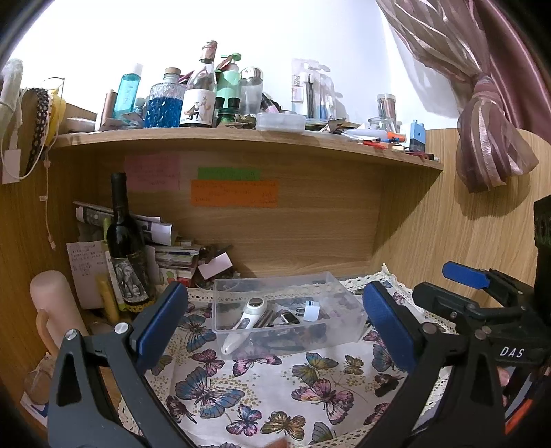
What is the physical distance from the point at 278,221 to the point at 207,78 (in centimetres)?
36.6

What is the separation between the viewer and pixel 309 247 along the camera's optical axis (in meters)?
0.565

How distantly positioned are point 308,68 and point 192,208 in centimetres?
43.5

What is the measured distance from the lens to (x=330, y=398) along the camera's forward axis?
215mm

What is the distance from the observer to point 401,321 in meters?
0.068

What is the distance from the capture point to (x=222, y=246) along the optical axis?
0.511m

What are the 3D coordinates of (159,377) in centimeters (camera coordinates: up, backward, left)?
(-22.9, -21.4, 17.2)

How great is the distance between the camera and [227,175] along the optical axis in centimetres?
47.2

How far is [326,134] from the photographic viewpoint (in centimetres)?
28.5

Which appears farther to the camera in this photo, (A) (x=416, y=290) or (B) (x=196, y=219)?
(B) (x=196, y=219)

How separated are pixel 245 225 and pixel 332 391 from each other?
1.324ft

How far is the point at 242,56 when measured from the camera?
41.0cm

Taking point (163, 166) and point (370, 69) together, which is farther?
point (370, 69)

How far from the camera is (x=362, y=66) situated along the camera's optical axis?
18.80 inches

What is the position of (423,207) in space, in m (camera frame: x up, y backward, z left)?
(0.035, -0.416, -0.353)

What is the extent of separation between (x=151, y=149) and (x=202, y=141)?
193 mm

